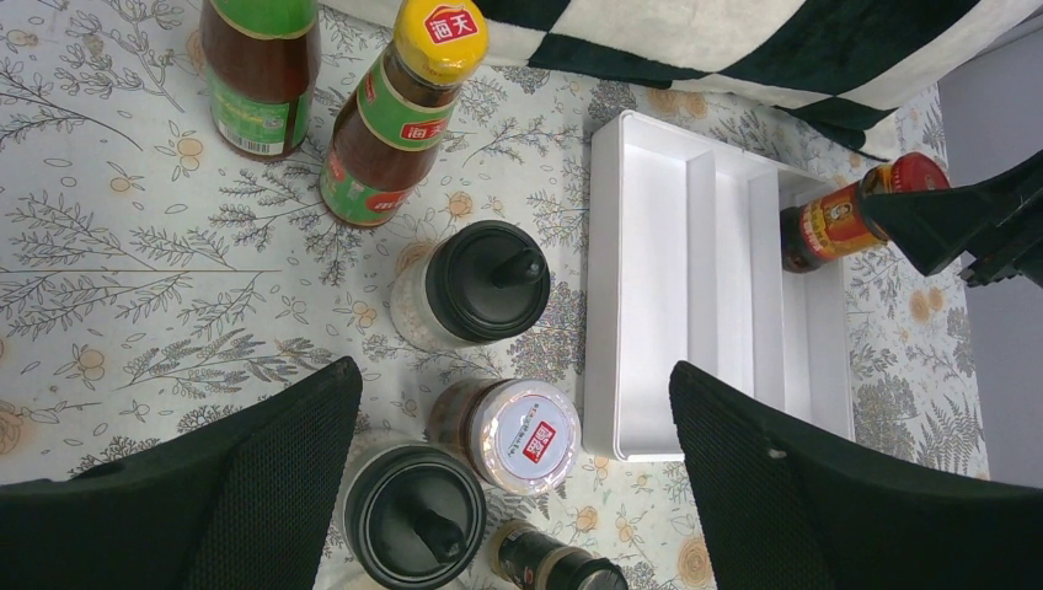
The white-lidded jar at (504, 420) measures 2 inches across.
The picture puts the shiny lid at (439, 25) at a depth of 7 inches.
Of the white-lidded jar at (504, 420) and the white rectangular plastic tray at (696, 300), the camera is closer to the white-lidded jar.
